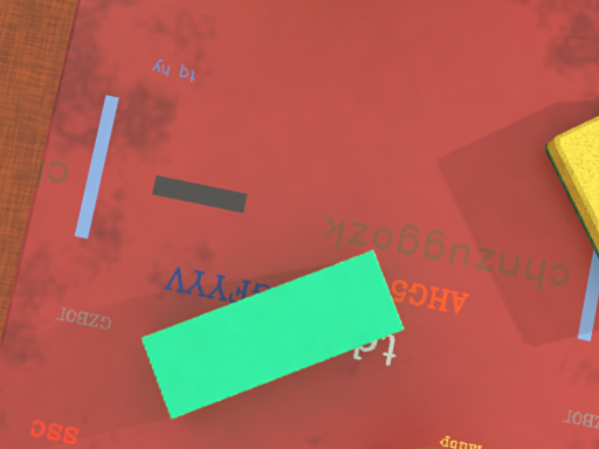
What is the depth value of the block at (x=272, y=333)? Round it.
approx. 64 cm
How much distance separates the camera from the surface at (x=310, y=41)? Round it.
approx. 71 cm
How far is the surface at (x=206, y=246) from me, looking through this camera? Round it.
approx. 69 cm
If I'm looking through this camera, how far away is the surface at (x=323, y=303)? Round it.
approx. 65 cm
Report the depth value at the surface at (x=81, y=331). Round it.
approx. 69 cm
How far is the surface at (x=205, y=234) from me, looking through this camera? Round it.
approx. 69 cm
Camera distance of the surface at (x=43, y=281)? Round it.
approx. 69 cm
